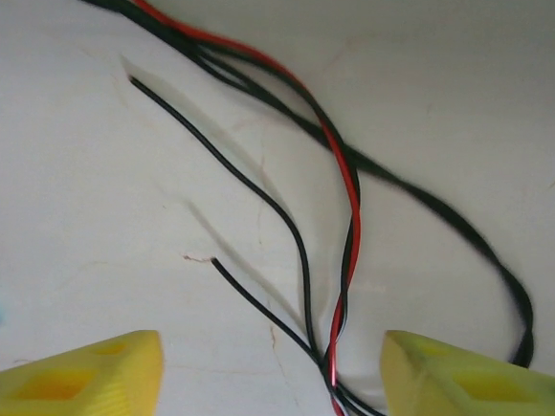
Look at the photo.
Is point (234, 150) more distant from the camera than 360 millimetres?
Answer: no
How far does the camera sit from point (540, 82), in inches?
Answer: ~5.9 inches
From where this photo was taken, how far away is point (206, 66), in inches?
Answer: ~6.5 inches
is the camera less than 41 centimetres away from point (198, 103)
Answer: yes
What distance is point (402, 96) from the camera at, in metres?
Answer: ~0.158 metres
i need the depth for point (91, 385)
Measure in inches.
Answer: ~2.5 inches
